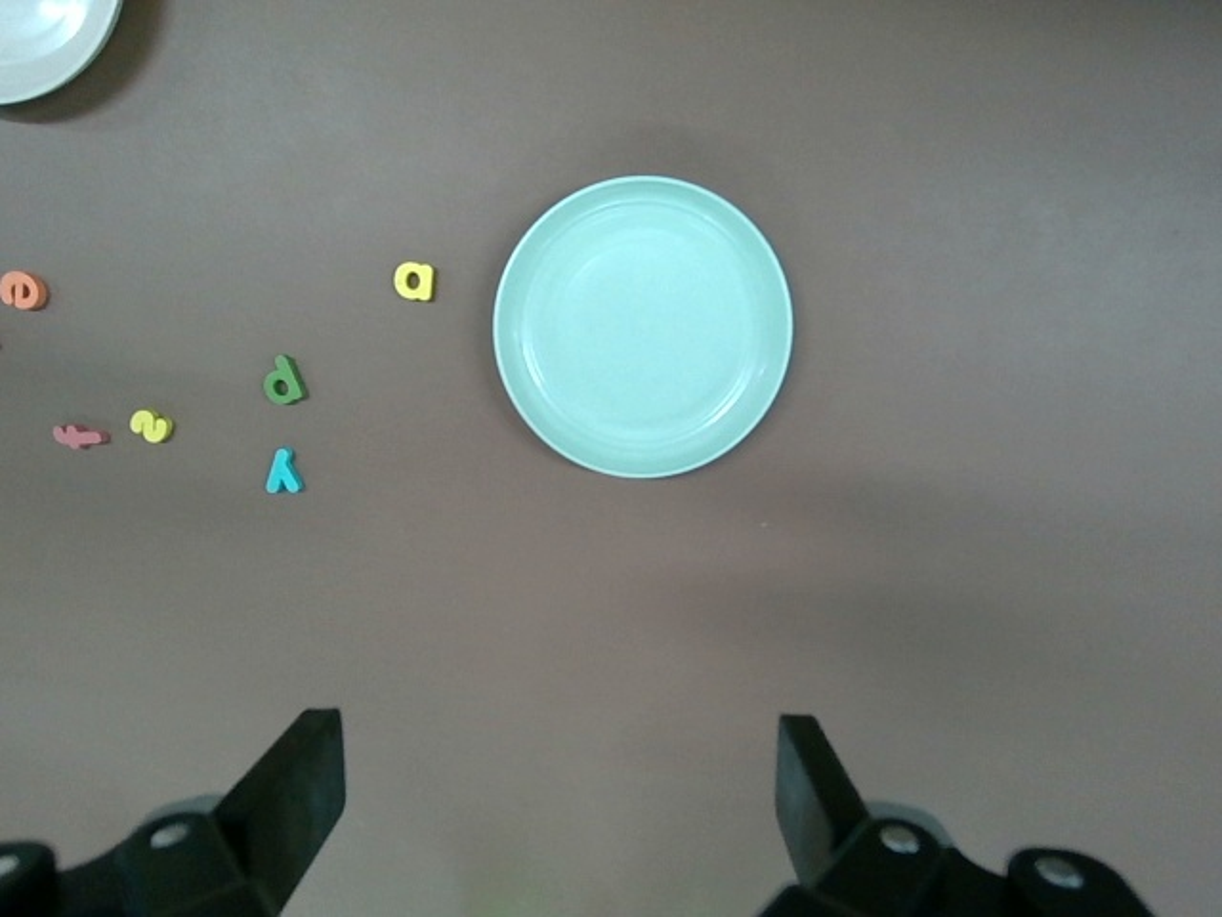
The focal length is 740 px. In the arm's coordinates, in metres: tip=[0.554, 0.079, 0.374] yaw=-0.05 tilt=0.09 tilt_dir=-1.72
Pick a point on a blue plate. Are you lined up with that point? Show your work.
Blue plate: pixel (642, 316)
Going straight down, the gripper lands at: (599, 441)
Gap right in the picture ≈ 0.031 m
Gap up in the picture ≈ 0.087 m
Picture right, in the arm's axes = (cos(yaw), sin(yaw)) = (cos(-0.05), sin(-0.05)) = (0.999, -0.050)
Picture up, in the arm's axes = (-sin(yaw), cos(yaw)) = (0.050, 0.999)
Move = gap right × picture right + gap up × picture up = 0.031 × (0.999, -0.050) + 0.087 × (0.050, 0.999) = (0.035, 0.085) m
Goal = tip + move = (0.554, 0.079) + (0.035, 0.085) = (0.589, 0.164) m
Distance to move = √(0.035² + 0.085²) = 0.092 m
Lined up (within 0.02 m)? 0.092 ≥ 0.02, so no
